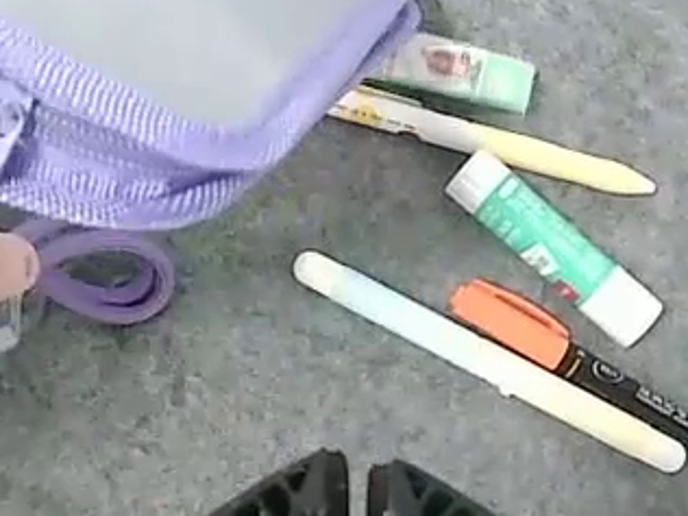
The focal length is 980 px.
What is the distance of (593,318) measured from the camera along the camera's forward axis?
32.1 cm

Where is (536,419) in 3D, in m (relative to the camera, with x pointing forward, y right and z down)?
(0.314, 0.063, 0.053)

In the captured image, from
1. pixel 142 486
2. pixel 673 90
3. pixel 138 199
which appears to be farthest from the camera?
pixel 673 90

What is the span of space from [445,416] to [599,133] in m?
0.118

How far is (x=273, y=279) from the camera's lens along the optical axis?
0.321m

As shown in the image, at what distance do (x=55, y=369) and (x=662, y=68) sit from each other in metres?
0.235

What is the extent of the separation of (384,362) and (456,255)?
45 mm

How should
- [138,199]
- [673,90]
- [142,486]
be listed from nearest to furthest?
[138,199], [142,486], [673,90]

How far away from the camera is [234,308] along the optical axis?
31.7 centimetres

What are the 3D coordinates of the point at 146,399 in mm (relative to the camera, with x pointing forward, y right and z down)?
(306, -60, 44)

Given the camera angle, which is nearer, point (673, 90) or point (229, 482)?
point (229, 482)

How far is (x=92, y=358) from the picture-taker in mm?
309

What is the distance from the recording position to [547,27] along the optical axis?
35.9 centimetres

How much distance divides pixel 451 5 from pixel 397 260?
0.324 ft

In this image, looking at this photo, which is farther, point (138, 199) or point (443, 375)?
point (443, 375)

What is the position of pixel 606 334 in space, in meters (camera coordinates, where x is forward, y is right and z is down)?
(0.325, 0.089, 0.026)

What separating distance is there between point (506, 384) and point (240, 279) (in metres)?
0.092

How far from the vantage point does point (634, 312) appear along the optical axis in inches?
12.43

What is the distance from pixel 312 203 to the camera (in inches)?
13.00

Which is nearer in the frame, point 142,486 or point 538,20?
point 142,486

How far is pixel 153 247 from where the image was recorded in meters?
0.320

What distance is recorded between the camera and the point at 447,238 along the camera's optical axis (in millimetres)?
331

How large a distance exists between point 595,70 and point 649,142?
1.30 inches
